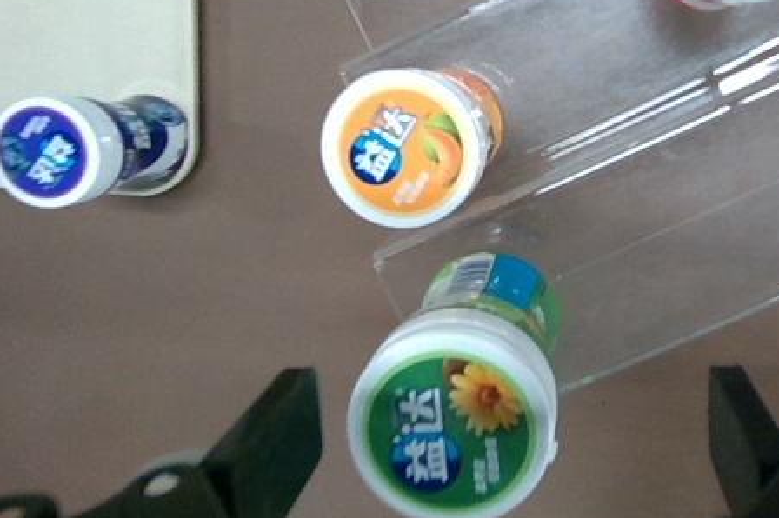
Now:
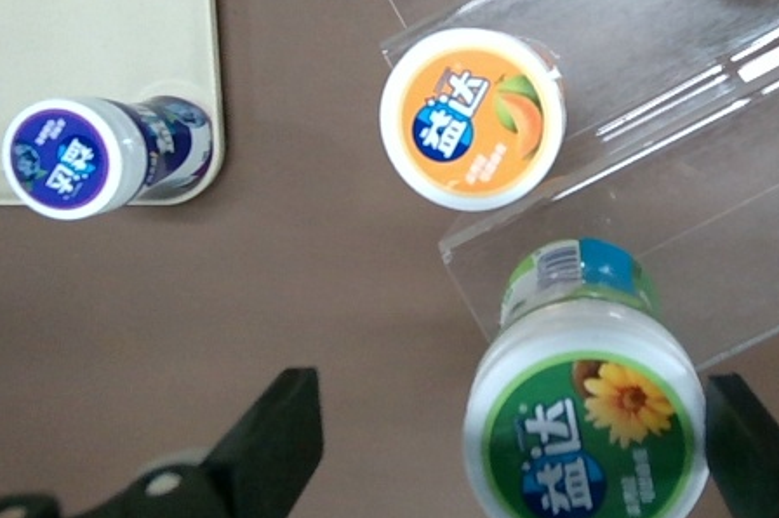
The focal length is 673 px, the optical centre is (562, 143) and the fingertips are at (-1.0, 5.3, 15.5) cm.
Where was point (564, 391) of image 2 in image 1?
[434, 381]
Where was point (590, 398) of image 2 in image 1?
[454, 391]
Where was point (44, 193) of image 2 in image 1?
[26, 183]
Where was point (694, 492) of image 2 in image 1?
[533, 480]
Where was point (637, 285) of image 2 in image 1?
[535, 301]
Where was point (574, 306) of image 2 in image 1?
[454, 314]
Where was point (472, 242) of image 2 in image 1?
[401, 253]
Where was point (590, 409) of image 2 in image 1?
[453, 399]
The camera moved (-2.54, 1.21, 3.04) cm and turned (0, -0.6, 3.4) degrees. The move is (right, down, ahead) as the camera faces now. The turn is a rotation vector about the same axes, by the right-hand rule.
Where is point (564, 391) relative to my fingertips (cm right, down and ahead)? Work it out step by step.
Same point in image 1: (434, 381)
Lens distortion: small
Corrected for the turn = (434, 381) rotated by (0, 0.6, -3.4) degrees = (456, 388)
Shift in x = 456 - 564 = -108 px
Pixels from centre = 456 - 562 = -106 px
Depth = (focal length * move right - pixels from centre * move ahead) / shift = (673 * (-2.54) - (-106) * 3.04) / (-108) = (-1709.42 - (-322.24)) / (-108) = -1387.18 / (-108) = 12.8 cm
Right of the camera = (x - centre x) * depth / focal length = (564 - 562) * 12.8 / 673 = 0.0 cm
Down from the camera = (y - centre y) * depth / focal length = (391 - 143) * 12.8 / 673 = 4.7 cm
Offset = (right, down, depth) - fingertips = (0.0, 4.7, 12.8) - (-1.0, 5.3, 15.5) = (1.0, -0.6, -2.7) cm
If I closed now, would that point be between the fingertips? yes
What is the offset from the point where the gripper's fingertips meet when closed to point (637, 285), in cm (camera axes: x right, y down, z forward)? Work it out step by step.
Same point in image 1: (535, 301)
Lens distortion: small
Corrected for the turn = (535, 301) rotated by (0, 0.6, -3.4) degrees = (551, 302)
Shift in x = 551 - 637 = -86 px
Pixels from centre = 551 - 562 = -11 px
Depth = (focal length * move right - pixels from centre * move ahead) / shift = (673 * (-2.54) - (-11) * 3.04) / (-86) = (-1709.42 - (-33.44)) / (-86) = -1675.98 / (-86) = 19.5 cm
Right of the camera = (x - centre x) * depth / focal length = (637 - 562) * 19.5 / 673 = 2.2 cm
Down from the camera = (y - centre y) * depth / focal length = (285 - 143) * 19.5 / 673 = 4.1 cm
Offset = (right, down, depth) - fingertips = (2.2, 4.1, 19.5) - (-1.0, 5.3, 15.5) = (3.2, -1.2, 4.0) cm
If I closed now, would that point be between the fingertips? no
